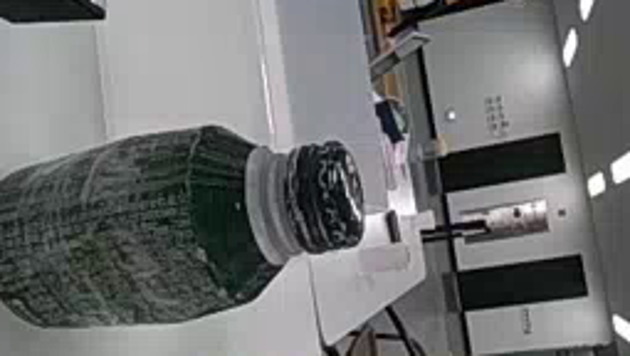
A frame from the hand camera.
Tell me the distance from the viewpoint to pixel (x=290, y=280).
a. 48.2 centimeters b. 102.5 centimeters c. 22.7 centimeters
a
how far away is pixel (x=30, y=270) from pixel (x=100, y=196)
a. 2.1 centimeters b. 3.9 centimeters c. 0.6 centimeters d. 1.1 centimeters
b
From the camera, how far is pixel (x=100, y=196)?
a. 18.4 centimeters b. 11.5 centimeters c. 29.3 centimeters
a
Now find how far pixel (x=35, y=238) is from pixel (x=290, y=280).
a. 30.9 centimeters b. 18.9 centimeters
a
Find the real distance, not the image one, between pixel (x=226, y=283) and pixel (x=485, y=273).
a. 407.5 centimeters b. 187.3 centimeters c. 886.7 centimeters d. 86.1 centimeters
c
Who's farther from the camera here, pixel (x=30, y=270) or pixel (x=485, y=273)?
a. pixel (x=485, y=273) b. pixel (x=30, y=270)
a
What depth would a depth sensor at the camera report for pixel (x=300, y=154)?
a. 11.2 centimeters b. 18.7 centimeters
b
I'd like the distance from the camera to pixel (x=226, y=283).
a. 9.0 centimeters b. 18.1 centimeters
b
